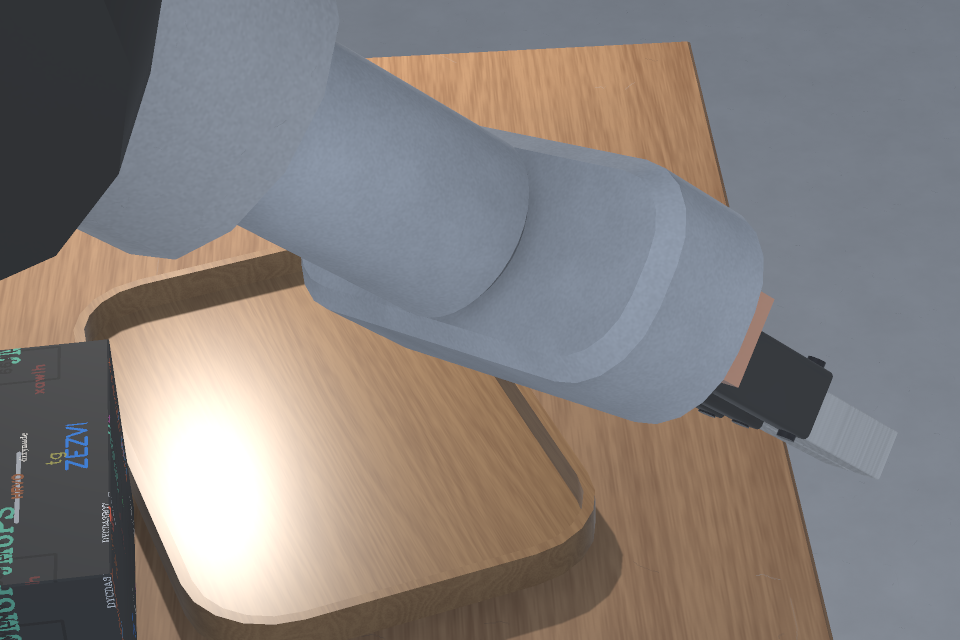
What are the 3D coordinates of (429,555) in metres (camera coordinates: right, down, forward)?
(-0.023, 0.106, 1.111)

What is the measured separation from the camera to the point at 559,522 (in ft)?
3.695

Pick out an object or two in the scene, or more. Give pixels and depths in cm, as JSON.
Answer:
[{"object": "tray", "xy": [325, 460], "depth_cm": 116.9}]

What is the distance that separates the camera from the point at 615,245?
0.499 meters

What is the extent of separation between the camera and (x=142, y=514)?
1.141 meters

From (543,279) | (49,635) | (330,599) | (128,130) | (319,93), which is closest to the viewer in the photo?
(128,130)

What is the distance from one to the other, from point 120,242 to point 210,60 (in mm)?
50

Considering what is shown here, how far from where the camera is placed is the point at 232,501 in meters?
1.146

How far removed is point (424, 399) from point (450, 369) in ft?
0.089

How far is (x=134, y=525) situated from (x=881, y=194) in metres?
1.460

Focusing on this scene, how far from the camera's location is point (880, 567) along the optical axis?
6.600 ft

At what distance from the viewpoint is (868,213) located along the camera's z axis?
244.1cm

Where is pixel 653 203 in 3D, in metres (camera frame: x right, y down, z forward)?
(0.035, -0.023, 0.495)

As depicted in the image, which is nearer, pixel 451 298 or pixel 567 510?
pixel 451 298

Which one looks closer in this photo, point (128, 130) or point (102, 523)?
point (128, 130)

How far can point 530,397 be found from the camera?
1.179 m

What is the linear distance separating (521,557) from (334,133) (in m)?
0.622

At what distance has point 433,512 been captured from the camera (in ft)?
3.724
